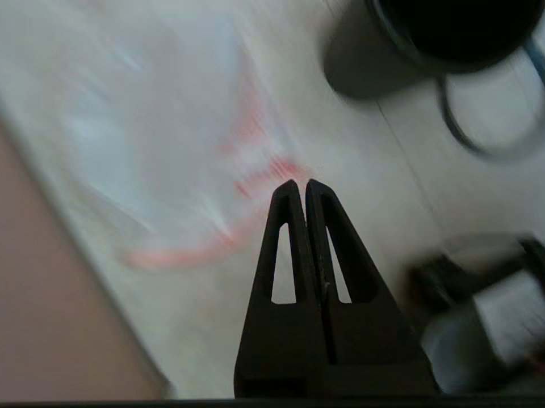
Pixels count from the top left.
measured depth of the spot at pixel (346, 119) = 73.2 centimeters.
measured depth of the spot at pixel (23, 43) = 66.5 centimeters.
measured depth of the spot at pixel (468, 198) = 77.0 centimeters.
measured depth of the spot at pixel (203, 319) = 68.2 centimeters.
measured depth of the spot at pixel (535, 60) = 78.1 centimeters.
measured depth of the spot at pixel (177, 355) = 66.7 centimeters.
